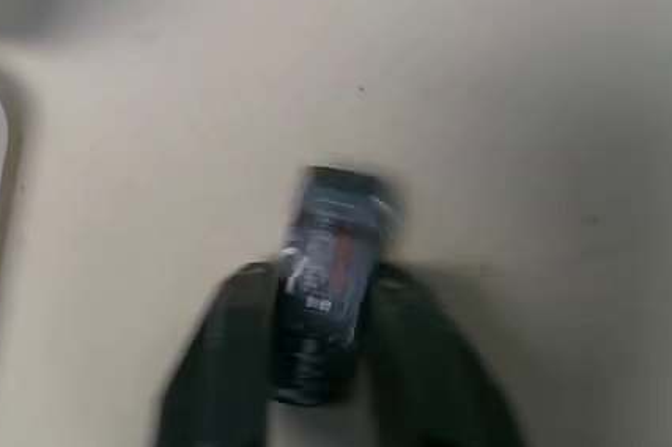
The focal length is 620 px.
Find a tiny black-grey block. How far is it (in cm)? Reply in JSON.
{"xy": [329, 252], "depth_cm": 11.2}
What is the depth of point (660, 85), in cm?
12.0
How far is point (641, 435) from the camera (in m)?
0.116
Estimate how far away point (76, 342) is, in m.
0.132
